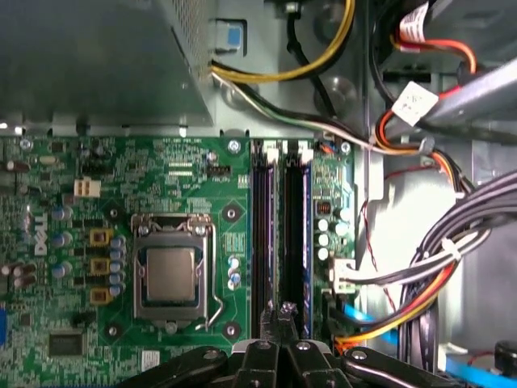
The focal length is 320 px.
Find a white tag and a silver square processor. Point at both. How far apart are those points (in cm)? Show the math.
White tag: at (416, 102), depth ≈ 13.7 cm
Silver square processor: at (171, 272), depth ≈ 20.0 cm
Difference across the image ≈ 15.0 cm
Depth difference = 20.0 − 13.7 = 6.3 cm
Total distance = √(difference across the image² + depth difference²) = √(15.0² + 6.3²) = 16.3 cm
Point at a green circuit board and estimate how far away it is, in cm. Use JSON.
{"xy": [122, 162], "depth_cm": 20.6}
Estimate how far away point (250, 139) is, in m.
0.208
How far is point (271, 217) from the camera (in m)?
0.202
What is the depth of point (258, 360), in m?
0.091
